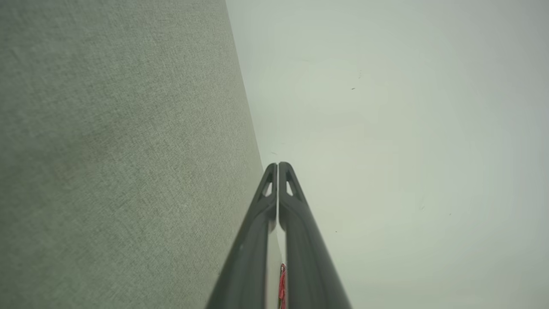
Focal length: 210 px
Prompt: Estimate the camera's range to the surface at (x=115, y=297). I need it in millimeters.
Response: Its depth is about 139 mm.

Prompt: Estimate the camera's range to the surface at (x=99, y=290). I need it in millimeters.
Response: Its depth is about 129 mm.

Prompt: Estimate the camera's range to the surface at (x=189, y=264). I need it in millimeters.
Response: Its depth is about 215 mm.

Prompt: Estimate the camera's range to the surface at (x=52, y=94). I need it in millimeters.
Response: Its depth is about 110 mm.

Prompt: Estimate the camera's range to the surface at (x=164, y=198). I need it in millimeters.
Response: Its depth is about 182 mm.

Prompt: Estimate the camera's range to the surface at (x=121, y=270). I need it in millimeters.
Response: Its depth is about 144 mm.

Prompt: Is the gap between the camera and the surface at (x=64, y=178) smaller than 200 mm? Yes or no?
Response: Yes

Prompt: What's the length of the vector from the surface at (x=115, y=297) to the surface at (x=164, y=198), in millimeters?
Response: Somewhere around 77 mm.

